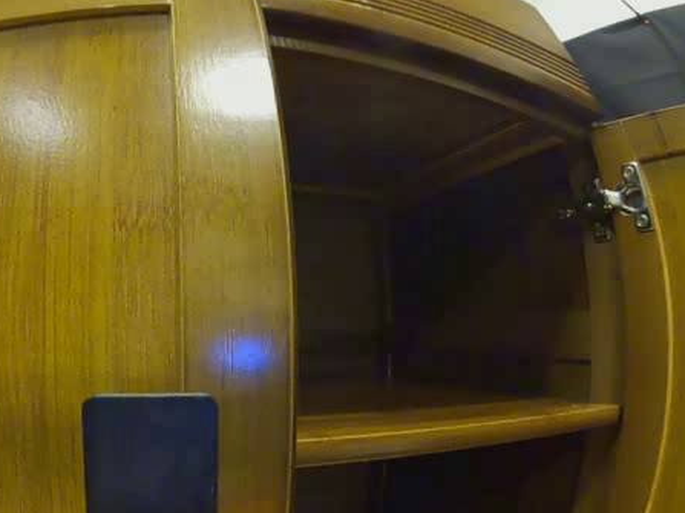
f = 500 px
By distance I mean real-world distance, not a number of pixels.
Any idea how far point column 480, row 509 is from point column 155, row 225? A rough figure will do.
Looks like 42cm.
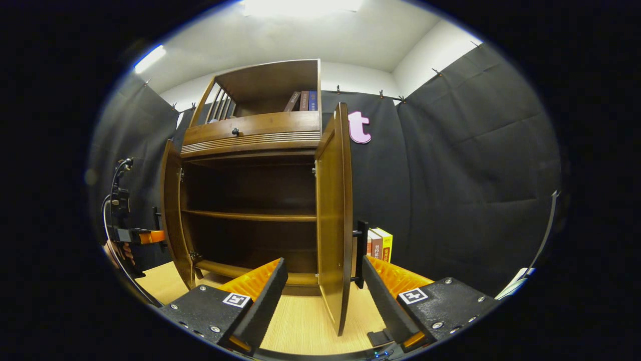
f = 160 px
Any idea how far point column 424, row 138 is from point column 301, row 264? A rough figure will do.
Looks like 114cm.
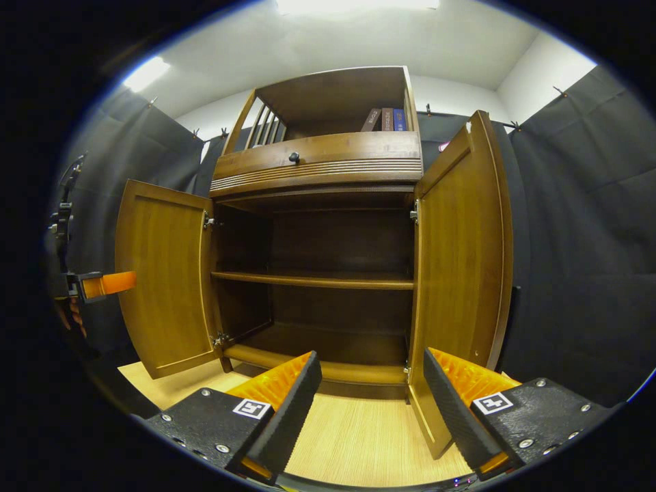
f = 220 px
Any idea how far point column 417, row 324 is from point column 378, row 380? A rough figure will do.
Looks like 20cm.
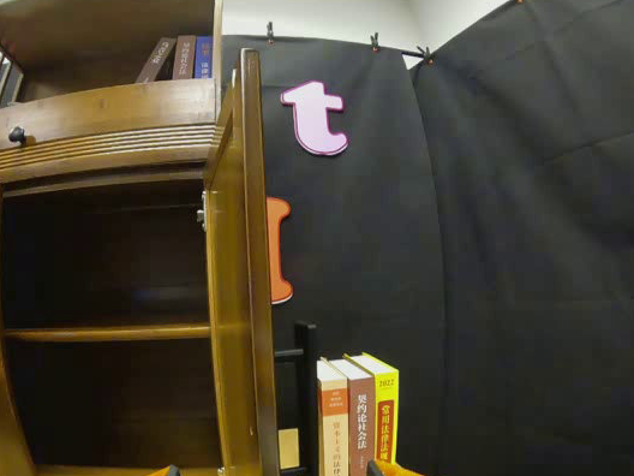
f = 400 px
Any idea how far point column 532, row 111 is from point column 484, row 279? A rough figure will do.
Looks like 54cm.
